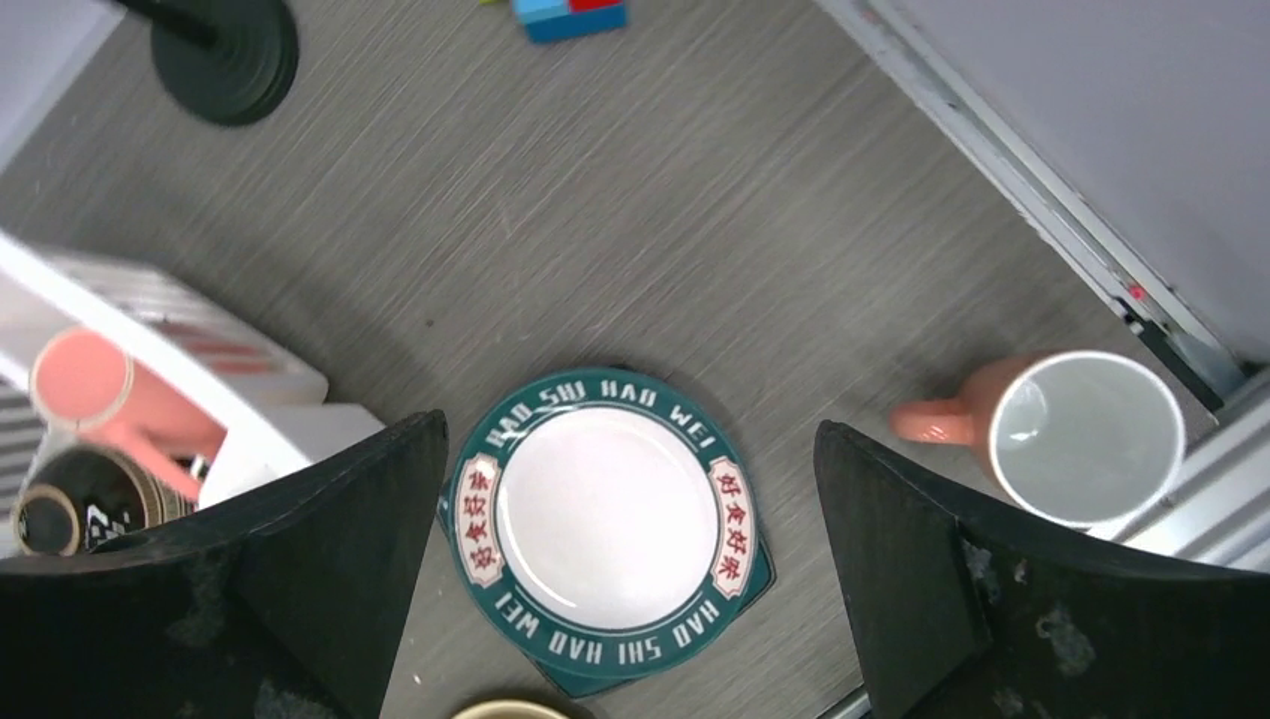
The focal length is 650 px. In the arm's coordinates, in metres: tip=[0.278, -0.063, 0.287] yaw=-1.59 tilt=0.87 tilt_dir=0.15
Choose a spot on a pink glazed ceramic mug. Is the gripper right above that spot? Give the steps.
Pink glazed ceramic mug: pixel (99, 396)
Spot straight below the gripper: (718, 375)
Offset right in the image ≈ -0.312 m
Offset up in the image ≈ -0.008 m
Image right, in the arm's axes = (cos(yaw), sin(yaw)) = (cos(-1.59), sin(-1.59)) = (-0.019, -1.000)
Image up, in the arm's axes = (-sin(yaw), cos(yaw)) = (1.000, -0.019)
Move = offset right × image right + offset up × image up = -0.312 × (-0.019, -1.000) + (-0.008) × (1.000, -0.019) = (-0.002, 0.312) m
New position = tip + move = (0.278, -0.063) + (-0.002, 0.312) = (0.276, 0.249) m
Length of the move = √((-0.002)² + 0.312²) = 0.312 m
Lined up (within 0.02 m)? 0.312 ≥ 0.02, so no
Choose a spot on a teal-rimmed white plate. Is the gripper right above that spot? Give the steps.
Teal-rimmed white plate: pixel (596, 505)
Spot straight below the gripper: (718, 375)
Offset right in the image ≈ -0.076 m
Offset up in the image ≈ -0.084 m
Image right, in the arm's axes = (cos(yaw), sin(yaw)) = (cos(-1.59), sin(-1.59)) = (-0.019, -1.000)
Image up, in the arm's axes = (-sin(yaw), cos(yaw)) = (1.000, -0.019)
Move = offset right × image right + offset up × image up = -0.076 × (-0.019, -1.000) + (-0.084) × (1.000, -0.019) = (-0.083, 0.078) m
New position = tip + move = (0.278, -0.063) + (-0.083, 0.078) = (0.195, 0.015) m
Length of the move = √((-0.083)² + 0.078²) = 0.114 m
Lined up (within 0.02 m)? 0.114 ≥ 0.02, so no
